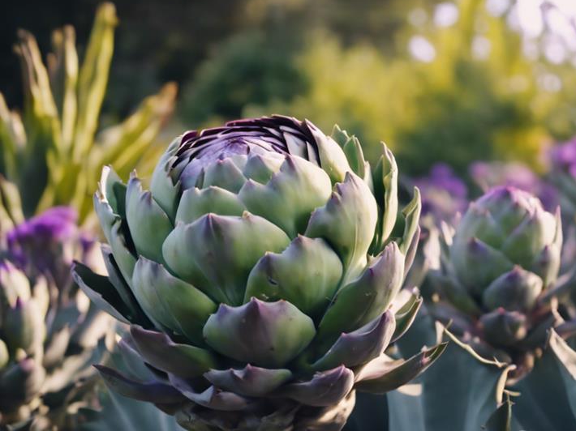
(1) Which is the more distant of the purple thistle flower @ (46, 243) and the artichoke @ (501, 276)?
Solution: purple thistle flower
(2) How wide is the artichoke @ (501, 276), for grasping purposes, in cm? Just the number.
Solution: 6.4
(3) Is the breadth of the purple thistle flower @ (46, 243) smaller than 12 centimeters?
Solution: Yes
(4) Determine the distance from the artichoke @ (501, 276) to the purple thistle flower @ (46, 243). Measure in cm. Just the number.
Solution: 31.9
